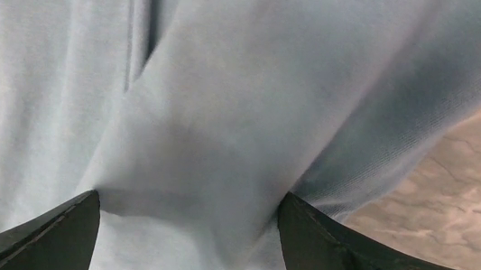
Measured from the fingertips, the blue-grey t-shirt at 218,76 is 54 millimetres away.
